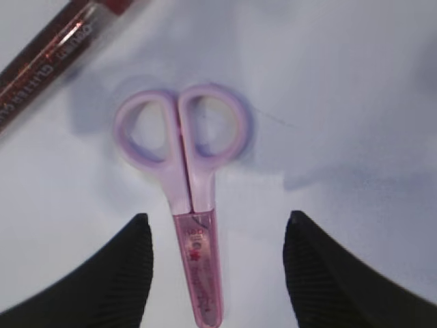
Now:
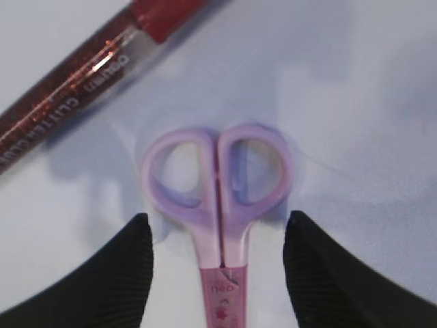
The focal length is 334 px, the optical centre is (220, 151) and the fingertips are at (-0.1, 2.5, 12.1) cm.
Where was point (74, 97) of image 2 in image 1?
[48, 64]
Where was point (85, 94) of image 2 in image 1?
[58, 62]
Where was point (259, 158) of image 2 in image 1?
[216, 114]
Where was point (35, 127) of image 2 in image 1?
[18, 93]
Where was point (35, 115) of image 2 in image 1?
[17, 82]
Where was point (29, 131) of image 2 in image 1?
[14, 96]
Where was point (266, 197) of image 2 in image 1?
[225, 150]
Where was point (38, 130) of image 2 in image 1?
[21, 95]
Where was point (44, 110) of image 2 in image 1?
[24, 77]
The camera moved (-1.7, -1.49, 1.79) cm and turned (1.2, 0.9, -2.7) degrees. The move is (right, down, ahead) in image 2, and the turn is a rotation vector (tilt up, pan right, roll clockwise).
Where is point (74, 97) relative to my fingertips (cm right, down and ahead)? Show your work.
Same point in image 1: (48, 64)
Lens distortion: small
Without the rotation = (48, 64) rotated by (-1.2, -0.9, 2.7) degrees = (46, 63)
Shift in y = 63 - 97 = -34 px
Pixels from centre = 63 - 151 = -88 px
Depth = (focal length * move down - pixels from centre * move ahead) / shift = (334 * (-1.49) - (-88) * 1.79) / (-34) = (-497.66 - (-157.52)) / (-34) = -340.14 / (-34) = 10.0 cm
Right of the camera = (x - centre x) * depth / focal length = (74 - 220) * 10.0 / 334 = -4.4 cm
Down from the camera = (y - centre y) * depth / focal length = (97 - 151) * 10.0 / 334 = -1.6 cm
Offset = (right, down, depth) - fingertips = (-4.4, -1.6, 10.0) - (-0.1, 2.5, 12.1) = (-4.3, -4.1, -2.1) cm
Between the fingers? no
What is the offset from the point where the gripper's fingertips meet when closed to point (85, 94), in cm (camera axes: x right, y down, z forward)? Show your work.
Same point in image 1: (58, 62)
Lens distortion: small
Without the rotation = (58, 62) rotated by (-1.2, -0.9, 2.7) degrees = (57, 61)
Shift in y = 61 - 94 = -33 px
Pixels from centre = 61 - 151 = -90 px
Depth = (focal length * move down - pixels from centre * move ahead) / shift = (334 * (-1.49) - (-90) * 1.79) / (-33) = (-497.66 - (-161.1)) / (-33) = -336.56 / (-33) = 10.2 cm
Right of the camera = (x - centre x) * depth / focal length = (85 - 220) * 10.2 / 334 = -4.1 cm
Down from the camera = (y - centre y) * depth / focal length = (94 - 151) * 10.2 / 334 = -1.7 cm
Offset = (right, down, depth) - fingertips = (-4.1, -1.7, 10.2) - (-0.1, 2.5, 12.1) = (-4.0, -4.2, -1.9) cm
Between the fingers? no
